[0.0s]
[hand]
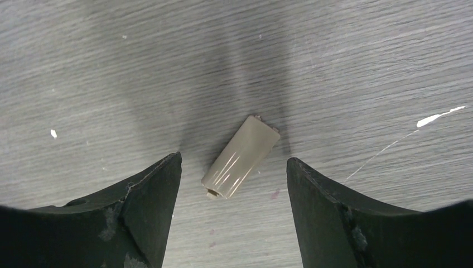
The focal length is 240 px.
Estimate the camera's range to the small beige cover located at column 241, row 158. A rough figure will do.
6 inches
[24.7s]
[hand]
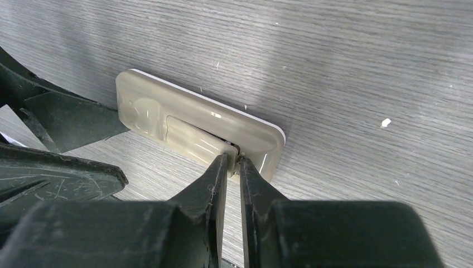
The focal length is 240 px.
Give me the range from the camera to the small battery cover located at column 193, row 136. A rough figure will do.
6 inches
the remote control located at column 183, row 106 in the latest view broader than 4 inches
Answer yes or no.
No
